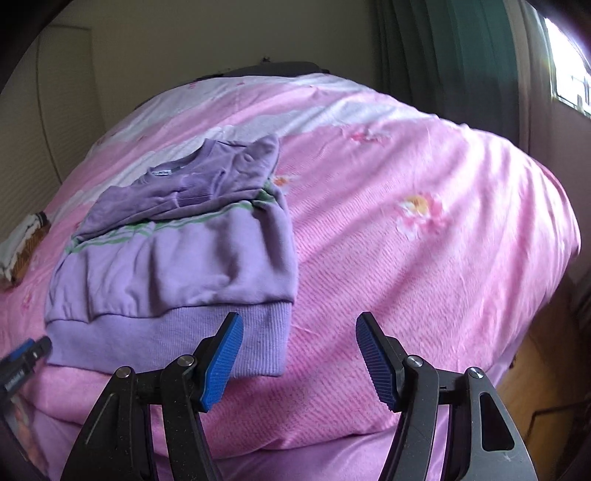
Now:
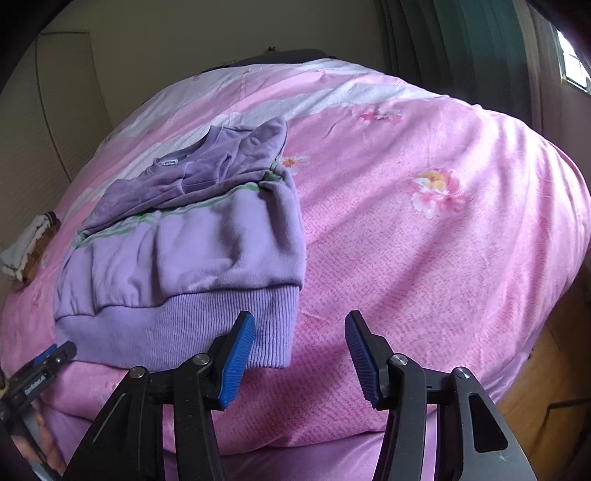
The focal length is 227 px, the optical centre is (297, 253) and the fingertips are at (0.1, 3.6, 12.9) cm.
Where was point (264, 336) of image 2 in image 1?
[261, 347]
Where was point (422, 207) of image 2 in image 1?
[405, 230]
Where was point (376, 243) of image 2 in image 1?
[362, 264]
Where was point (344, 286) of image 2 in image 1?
[332, 302]
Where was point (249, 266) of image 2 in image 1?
[246, 284]
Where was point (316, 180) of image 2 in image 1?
[307, 200]
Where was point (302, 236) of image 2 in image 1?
[294, 256]
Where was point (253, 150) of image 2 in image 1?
[246, 167]
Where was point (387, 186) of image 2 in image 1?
[373, 209]
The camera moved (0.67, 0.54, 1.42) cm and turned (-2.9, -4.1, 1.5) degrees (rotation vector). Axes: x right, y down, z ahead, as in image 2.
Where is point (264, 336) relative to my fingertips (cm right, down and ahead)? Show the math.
Match in image 1: (261, 347)
Lens distortion: small
Without the rotation = (261, 347) rotated by (2.9, 4.1, -1.5) degrees = (280, 334)
Disparity in x = 280 - 264 = 16 px
Pixels from centre = 280 - 297 = -17 px
Depth = (focal length · move right - pixels from centre · move ahead) / disparity = (227 · 0.67 - (-17) · 1.42) / 16 = (152.09 - (-24.14)) / 16 = 176.23 / 16 = 11.0 cm
Right of the camera ≈ -1.7 cm
Down from the camera ≈ 4.2 cm
From the fingertips = (right, down, depth) - fingertips = (-1.7, 4.2, 11.0) - (0.1, 3.6, 12.9) = (-1.8, 0.6, -1.9) cm
Between the fingers? yes
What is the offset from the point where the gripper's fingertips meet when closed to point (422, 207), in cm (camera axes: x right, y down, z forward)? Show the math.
Match in image 1: (405, 230)
Lens distortion: too large to triangulate
Estimated depth ≈ 16.4 cm
Right of the camera ≈ 10.2 cm
Down from the camera ≈ -3.8 cm
From the fingertips = (right, down, depth) - fingertips = (10.2, -3.8, 16.4) - (0.1, 3.6, 12.9) = (10.1, -7.4, 3.5) cm
Between the fingers? no
